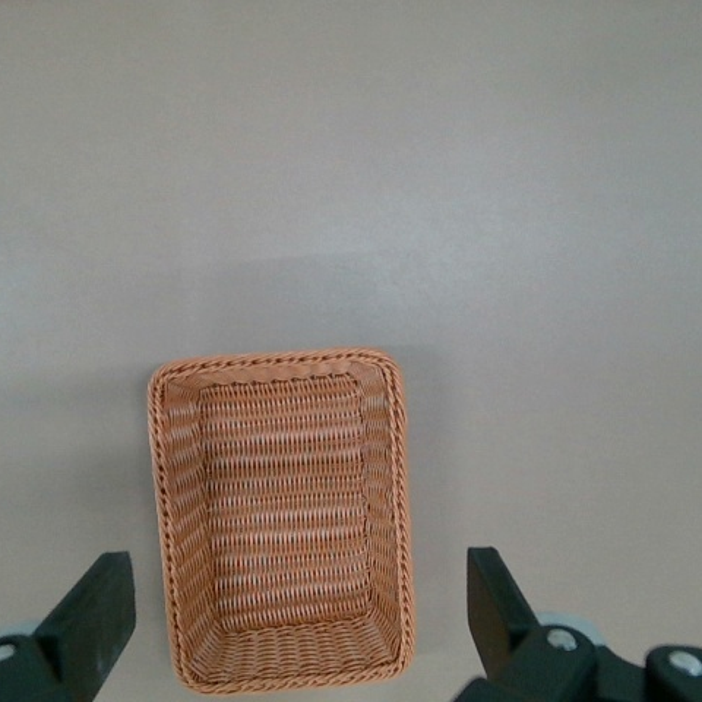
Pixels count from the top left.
(1) What's the forward offset of the basket at pixel [278, 446] from the fingertips along the tool axis?
1: 20.3 centimeters 2: 43.5 centimeters 3: 93.0 centimeters 4: 9.5 centimeters
Solution: 2
(2) How far to the left or right of where the gripper is pointing is the basket at pixel [278, 446]?
1: 4.9 centimeters to the right 2: 4.9 centimeters to the left
Solution: 2
